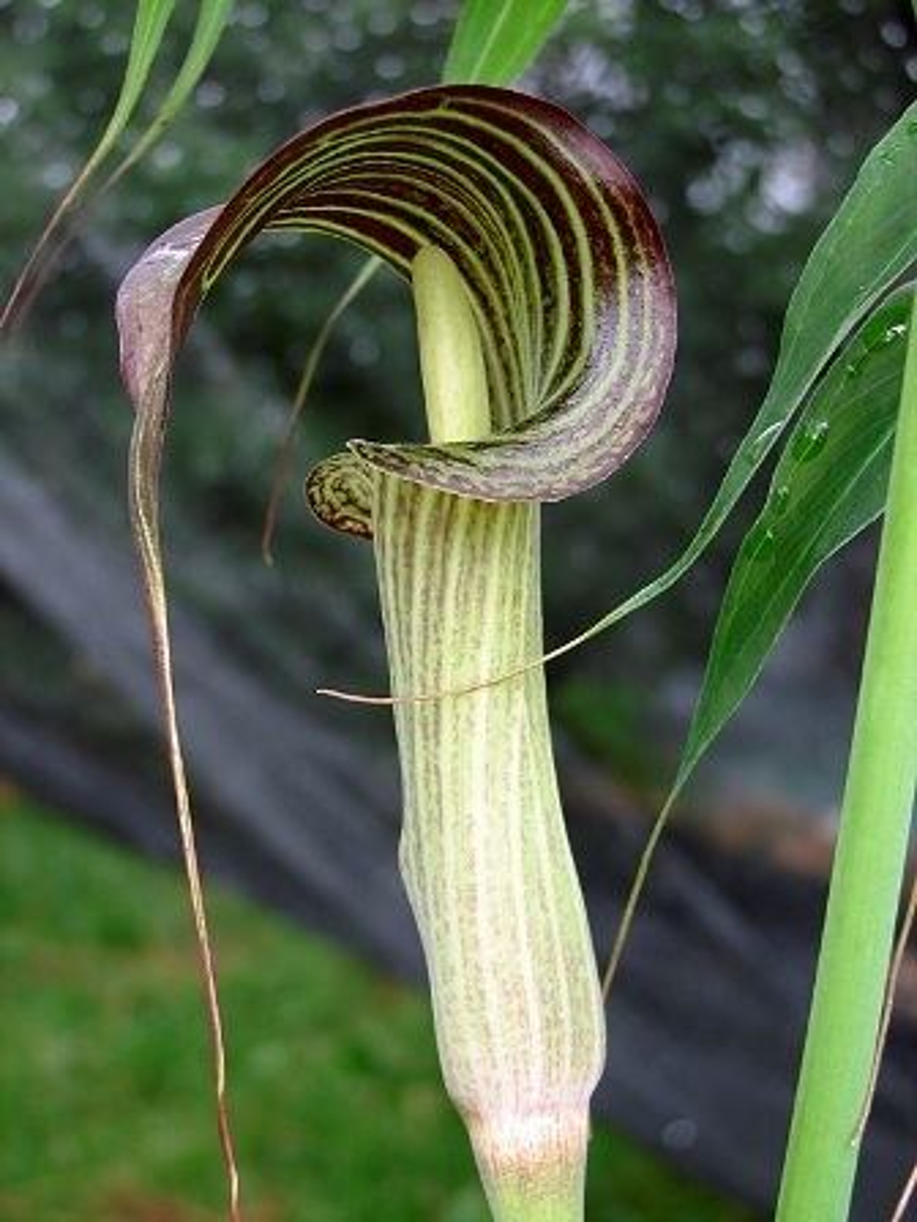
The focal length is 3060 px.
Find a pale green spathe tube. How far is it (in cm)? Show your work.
Position in the image: (489, 800)
Edges: (424, 252), (539, 1217)
Apparent size = sqrt((539 - 424)^2 + (1217 - 252)^2) = 972 px
Real size: about 10.5 cm
Depth = focal length * real size / apparent size = 3060 * 10.5 / 972 = 33.1 cm
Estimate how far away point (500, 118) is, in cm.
30.6
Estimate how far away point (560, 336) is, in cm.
32.5
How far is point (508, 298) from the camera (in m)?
0.34
